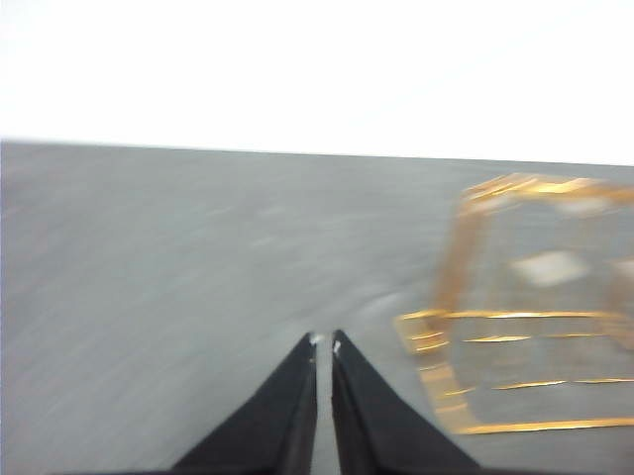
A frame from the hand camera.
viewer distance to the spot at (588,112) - 0.831m
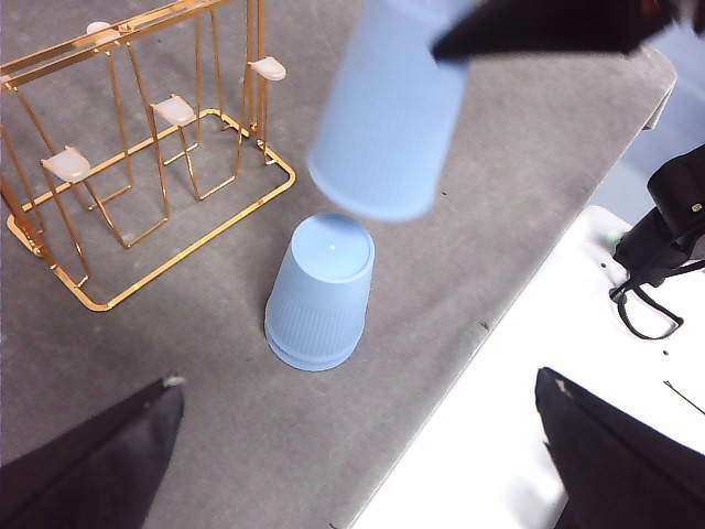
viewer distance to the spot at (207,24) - 0.624m
